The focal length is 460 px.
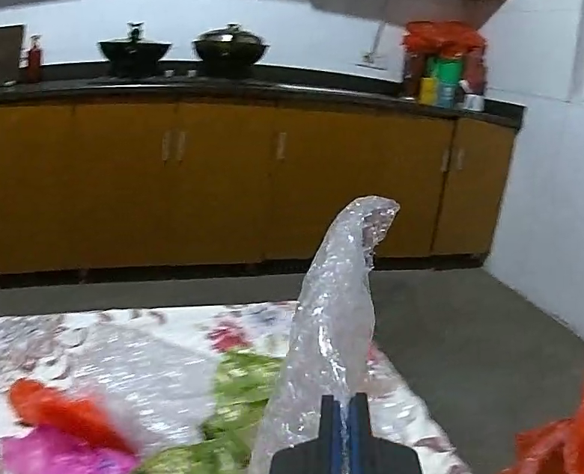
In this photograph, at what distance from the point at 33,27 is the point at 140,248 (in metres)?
1.263

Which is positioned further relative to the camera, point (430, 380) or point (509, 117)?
point (509, 117)

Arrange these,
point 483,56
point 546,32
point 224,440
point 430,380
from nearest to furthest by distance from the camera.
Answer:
point 224,440, point 430,380, point 546,32, point 483,56

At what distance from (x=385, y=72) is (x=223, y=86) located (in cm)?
109.8

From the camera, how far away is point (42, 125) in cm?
149.3

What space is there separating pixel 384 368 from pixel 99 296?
1.434 m

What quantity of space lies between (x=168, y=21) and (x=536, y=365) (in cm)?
217.6

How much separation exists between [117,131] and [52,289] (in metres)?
0.677

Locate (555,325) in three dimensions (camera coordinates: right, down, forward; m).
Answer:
(1.141, 0.363, 1.734)

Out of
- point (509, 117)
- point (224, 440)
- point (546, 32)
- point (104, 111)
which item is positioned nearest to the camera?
point (224, 440)

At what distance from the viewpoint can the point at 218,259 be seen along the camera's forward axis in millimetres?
1868

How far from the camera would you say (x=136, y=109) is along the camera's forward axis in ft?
5.194

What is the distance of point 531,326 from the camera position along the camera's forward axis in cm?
171.6

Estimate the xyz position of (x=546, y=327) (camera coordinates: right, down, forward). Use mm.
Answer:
(1088, 366, 1726)

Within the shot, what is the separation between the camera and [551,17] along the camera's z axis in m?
1.768

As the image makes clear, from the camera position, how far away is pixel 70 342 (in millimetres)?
498

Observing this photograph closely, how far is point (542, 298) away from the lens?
188.6 cm

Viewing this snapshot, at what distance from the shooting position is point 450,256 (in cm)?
231.5

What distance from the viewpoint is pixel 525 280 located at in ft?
6.549

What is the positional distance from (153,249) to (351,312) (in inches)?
67.77

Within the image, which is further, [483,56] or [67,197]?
[483,56]

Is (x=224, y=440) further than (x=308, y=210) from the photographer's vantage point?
No

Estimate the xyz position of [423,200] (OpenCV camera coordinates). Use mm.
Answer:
(593, -173, 2037)
